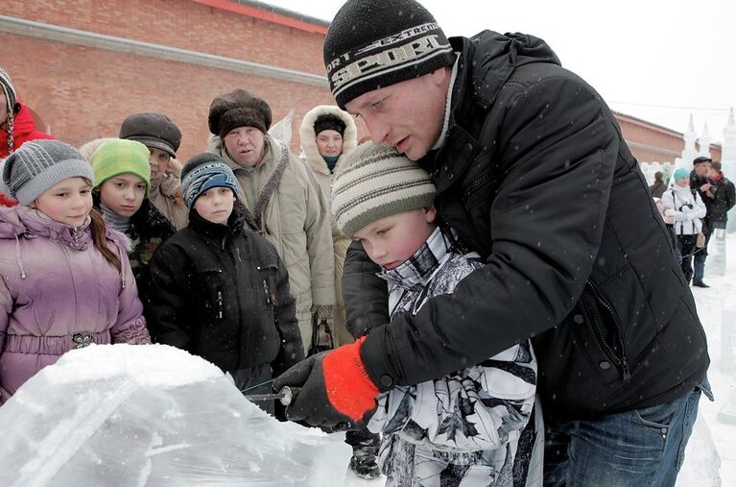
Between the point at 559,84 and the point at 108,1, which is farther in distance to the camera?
the point at 108,1

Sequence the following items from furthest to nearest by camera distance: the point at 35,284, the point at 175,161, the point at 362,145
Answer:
the point at 175,161
the point at 35,284
the point at 362,145

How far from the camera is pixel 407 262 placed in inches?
53.4

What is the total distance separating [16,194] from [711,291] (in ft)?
30.7

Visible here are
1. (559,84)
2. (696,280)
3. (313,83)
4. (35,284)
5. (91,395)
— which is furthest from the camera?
(313,83)

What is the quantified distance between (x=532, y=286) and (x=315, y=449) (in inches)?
21.5

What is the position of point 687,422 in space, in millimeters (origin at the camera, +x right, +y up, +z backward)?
(833, -465, -1359)

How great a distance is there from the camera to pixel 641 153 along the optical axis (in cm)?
2698

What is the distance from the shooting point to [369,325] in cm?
141

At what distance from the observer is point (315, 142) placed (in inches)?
161

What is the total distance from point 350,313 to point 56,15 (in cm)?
1198

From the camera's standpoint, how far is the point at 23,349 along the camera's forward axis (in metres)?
1.98

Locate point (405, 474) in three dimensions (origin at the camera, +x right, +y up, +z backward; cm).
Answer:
(10, -61, -138)

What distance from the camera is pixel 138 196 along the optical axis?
2691 millimetres

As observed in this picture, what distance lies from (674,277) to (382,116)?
2.58 ft

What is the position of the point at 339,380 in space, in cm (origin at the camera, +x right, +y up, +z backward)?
(-6, -29, -112)

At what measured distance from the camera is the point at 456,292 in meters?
1.06

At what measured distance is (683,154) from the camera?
18.5m

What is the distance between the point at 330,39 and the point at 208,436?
0.91 metres

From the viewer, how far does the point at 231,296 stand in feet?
8.28

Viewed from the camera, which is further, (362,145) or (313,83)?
(313,83)

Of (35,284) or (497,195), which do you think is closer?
(497,195)

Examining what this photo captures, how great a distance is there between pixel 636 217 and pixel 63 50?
40.5 ft
